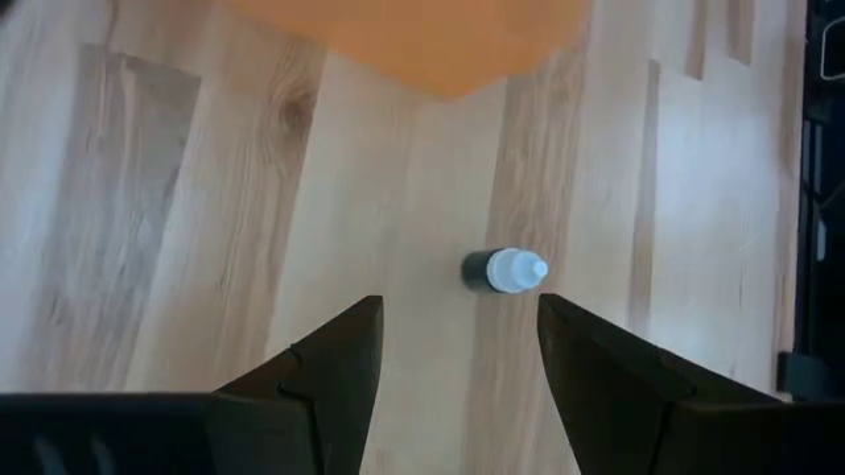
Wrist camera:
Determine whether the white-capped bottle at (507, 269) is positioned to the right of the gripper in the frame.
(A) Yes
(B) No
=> A
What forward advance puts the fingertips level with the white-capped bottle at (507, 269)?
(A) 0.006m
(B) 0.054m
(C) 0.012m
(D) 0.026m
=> B
